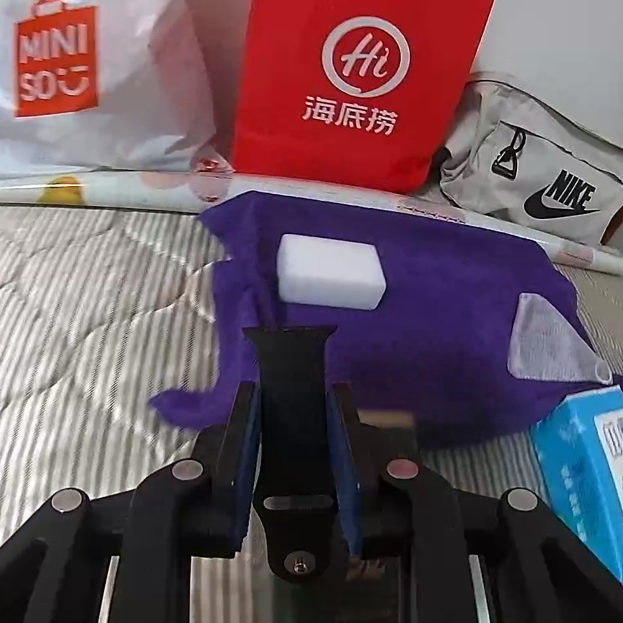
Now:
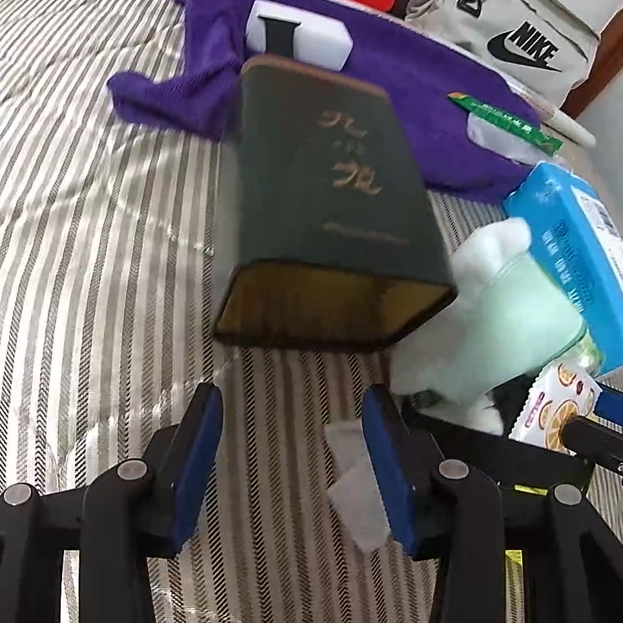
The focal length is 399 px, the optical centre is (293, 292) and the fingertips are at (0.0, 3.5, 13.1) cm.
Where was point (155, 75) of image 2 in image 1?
[192, 351]
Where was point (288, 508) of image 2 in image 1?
out of view
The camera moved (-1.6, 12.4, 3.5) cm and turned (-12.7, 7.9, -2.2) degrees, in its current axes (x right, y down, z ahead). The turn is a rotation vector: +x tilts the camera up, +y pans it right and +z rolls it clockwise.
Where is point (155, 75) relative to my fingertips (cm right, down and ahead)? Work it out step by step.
Match in image 1: (192, 351)
Lens distortion: too large to triangulate
Depth ≈ 22.7 cm
Right of the camera ≈ -9.3 cm
Down from the camera ≈ -14.6 cm
From the fingertips = (right, down, depth) − fingertips = (-9.3, -14.6, 22.7) − (0.0, 3.5, 13.1) = (-9.3, -18.1, 9.6) cm
Would closing now pinch that exact spot? no
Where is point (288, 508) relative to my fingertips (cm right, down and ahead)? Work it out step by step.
Match in image 1: out of view, so can't triangulate
Depth ≈ 13.5 cm
Right of the camera ≈ -0.2 cm
Down from the camera ≈ 8.1 cm
From the fingertips = (right, down, depth) − fingertips = (-0.2, 8.1, 13.5) − (0.0, 3.5, 13.1) = (-0.2, 4.6, 0.4) cm
Would closing now pinch that exact spot? no
